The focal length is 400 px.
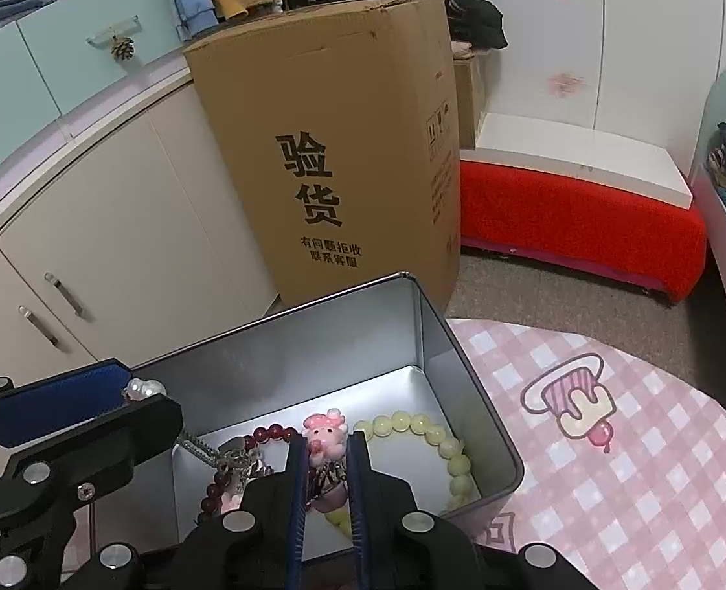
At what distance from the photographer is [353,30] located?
51.5cm

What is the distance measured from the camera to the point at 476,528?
0.414ft

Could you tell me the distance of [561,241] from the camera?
105.9cm

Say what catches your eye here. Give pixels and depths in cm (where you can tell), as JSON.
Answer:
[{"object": "pale yellow bead bracelet", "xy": [447, 452]}, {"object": "tablecloth", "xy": [617, 494], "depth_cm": 14.1}, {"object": "dark red bead bracelet", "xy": [272, 432]}, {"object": "pink pig charm", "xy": [324, 432], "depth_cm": 13.0}, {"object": "open silver tin box", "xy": [300, 352], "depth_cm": 17.3}]

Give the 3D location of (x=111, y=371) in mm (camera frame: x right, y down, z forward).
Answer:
(-86, 24, 116)

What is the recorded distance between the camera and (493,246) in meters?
1.185

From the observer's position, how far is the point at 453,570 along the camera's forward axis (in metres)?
0.060

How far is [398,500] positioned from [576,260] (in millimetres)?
1180

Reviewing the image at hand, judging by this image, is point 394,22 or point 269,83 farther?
point 269,83

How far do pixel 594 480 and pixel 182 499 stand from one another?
0.203m

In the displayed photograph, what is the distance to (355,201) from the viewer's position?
79.6 centimetres

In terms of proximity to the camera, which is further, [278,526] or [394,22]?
[394,22]

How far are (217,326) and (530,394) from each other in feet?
2.944

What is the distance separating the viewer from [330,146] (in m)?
0.713

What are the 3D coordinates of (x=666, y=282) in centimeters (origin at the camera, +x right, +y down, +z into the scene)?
(91.9, -7.3, 95.8)

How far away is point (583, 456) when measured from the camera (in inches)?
6.24

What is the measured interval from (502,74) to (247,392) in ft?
4.273

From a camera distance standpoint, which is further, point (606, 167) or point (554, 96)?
point (554, 96)
